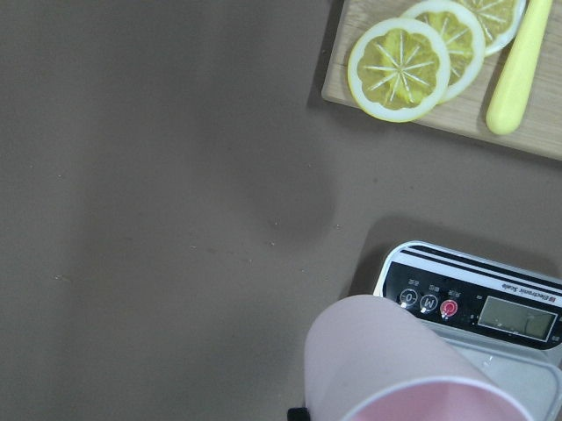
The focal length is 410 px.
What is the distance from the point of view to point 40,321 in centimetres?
28.0

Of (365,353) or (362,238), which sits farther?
(362,238)

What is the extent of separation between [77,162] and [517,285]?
298 mm

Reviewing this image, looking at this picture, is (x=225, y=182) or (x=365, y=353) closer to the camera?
(x=365, y=353)

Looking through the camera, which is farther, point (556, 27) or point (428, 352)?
point (556, 27)

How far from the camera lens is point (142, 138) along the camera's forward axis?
10.18 inches

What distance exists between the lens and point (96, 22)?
0.243m

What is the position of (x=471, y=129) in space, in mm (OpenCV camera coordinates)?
(118, -52, 253)

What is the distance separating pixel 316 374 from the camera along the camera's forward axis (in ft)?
0.505

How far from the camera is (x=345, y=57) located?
0.779 feet

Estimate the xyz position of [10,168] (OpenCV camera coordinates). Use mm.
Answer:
(-171, -28, 258)

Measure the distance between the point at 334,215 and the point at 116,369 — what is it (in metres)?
0.189

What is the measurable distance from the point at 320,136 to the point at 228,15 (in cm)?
9.2

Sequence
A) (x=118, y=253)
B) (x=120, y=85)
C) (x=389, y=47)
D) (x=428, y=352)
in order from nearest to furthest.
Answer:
1. (x=428, y=352)
2. (x=389, y=47)
3. (x=120, y=85)
4. (x=118, y=253)

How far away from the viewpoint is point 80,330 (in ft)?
0.927

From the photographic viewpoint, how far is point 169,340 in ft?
0.946

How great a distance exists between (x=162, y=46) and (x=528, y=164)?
25.2 centimetres

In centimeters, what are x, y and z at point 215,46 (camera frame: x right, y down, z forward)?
(-4.0, -10.2, 25.0)

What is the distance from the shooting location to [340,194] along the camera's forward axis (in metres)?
0.273

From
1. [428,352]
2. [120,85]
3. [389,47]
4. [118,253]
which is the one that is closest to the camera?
[428,352]

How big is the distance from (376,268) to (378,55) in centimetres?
14.0

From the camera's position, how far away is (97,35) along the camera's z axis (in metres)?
0.245

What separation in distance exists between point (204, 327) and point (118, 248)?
8.0 centimetres
